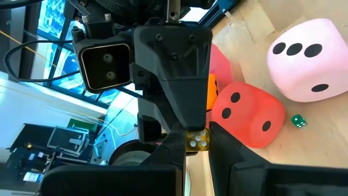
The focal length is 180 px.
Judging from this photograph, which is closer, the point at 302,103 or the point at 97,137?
the point at 302,103

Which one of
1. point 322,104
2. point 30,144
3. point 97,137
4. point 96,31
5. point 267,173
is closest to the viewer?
point 267,173

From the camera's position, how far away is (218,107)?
314mm

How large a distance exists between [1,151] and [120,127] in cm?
188.8

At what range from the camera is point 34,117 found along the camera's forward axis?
347.8cm

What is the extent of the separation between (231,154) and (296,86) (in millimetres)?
231

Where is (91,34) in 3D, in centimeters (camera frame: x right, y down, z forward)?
(-7.1, -5.5, 14.7)

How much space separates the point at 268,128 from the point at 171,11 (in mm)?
234

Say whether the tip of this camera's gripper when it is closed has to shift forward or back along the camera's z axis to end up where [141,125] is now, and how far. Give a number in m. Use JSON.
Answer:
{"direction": "forward", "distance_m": 0.076}

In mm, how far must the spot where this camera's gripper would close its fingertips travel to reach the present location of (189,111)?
12

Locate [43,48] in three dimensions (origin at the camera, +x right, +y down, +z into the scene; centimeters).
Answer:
(-209.1, -80.1, 275.8)

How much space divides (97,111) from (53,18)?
212.5 cm

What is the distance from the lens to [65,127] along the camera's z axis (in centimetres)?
371.4

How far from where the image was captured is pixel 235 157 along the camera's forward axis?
0.211ft

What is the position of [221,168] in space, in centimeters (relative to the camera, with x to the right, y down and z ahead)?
(1.9, 2.8, 7.2)

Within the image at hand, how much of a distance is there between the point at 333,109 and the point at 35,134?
423.6 cm

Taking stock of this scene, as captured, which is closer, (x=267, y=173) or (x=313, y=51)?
(x=267, y=173)

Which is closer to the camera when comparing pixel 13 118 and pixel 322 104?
pixel 322 104

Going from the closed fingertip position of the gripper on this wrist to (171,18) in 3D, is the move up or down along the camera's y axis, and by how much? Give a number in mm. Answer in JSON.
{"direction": "up", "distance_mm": 82}

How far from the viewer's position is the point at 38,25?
231.6 centimetres

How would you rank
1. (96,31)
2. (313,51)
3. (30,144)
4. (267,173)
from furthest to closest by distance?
(30,144), (313,51), (96,31), (267,173)

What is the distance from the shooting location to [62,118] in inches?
145.75

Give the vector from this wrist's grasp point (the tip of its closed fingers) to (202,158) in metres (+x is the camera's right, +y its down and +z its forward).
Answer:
(0.052, 0.117, 0.296)

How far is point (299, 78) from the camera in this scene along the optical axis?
0.23 m

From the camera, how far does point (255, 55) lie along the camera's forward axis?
0.41 meters

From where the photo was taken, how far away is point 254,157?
0.06 metres

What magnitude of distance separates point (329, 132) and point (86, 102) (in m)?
4.20
